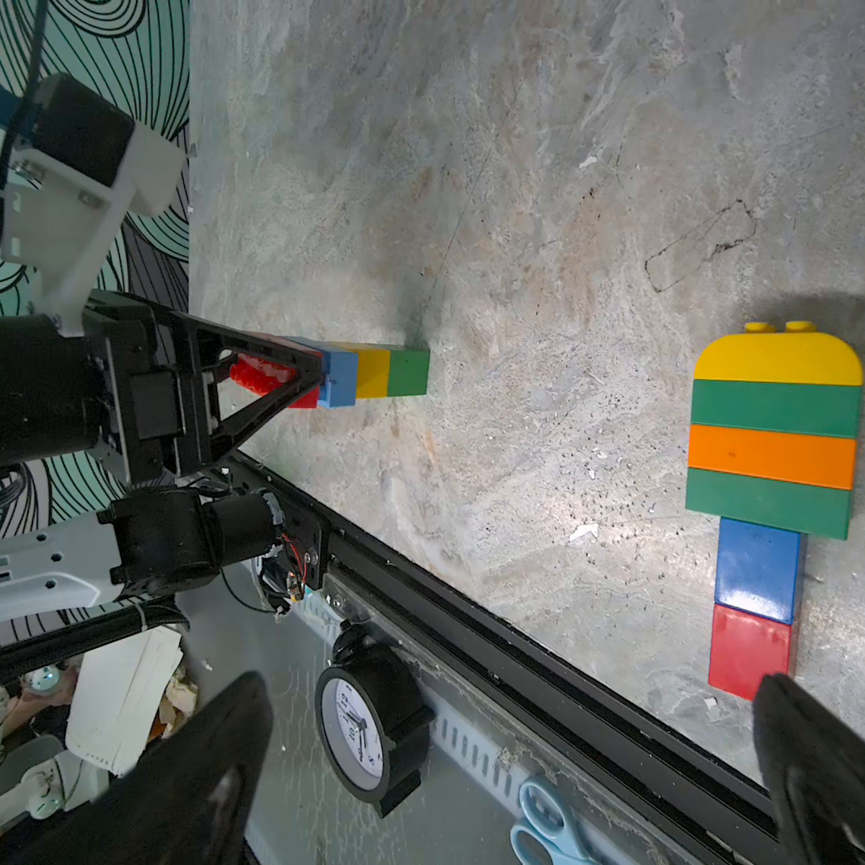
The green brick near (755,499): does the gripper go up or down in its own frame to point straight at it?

Down

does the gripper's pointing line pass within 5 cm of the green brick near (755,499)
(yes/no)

No

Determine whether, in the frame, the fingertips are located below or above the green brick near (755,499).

Below

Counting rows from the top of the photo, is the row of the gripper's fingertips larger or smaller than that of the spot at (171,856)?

Smaller

